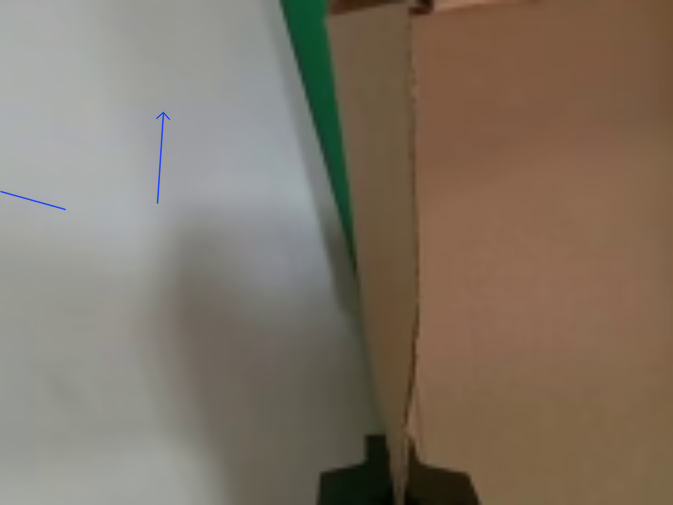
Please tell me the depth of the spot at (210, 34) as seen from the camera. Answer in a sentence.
The range from the camera to the spot at (210, 34) is 290 mm.
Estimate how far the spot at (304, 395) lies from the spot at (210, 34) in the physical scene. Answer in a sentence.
From the spot at (210, 34) to the spot at (304, 395) it is 145 mm.
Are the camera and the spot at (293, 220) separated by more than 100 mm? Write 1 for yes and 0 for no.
1
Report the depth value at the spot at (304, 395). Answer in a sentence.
The spot at (304, 395) appears at a camera distance of 274 mm.
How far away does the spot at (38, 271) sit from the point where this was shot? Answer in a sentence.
The range from the camera to the spot at (38, 271) is 226 mm.
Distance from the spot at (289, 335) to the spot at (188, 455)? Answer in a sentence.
Taking depth into account, the spot at (188, 455) and the spot at (289, 335) are 58 mm apart.
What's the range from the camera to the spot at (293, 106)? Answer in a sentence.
The spot at (293, 106) is at a depth of 308 mm.
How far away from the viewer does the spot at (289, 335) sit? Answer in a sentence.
The photo places the spot at (289, 335) at a depth of 277 mm.
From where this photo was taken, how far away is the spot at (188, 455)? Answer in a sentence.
Relative to the camera, the spot at (188, 455) sits at a depth of 241 mm.
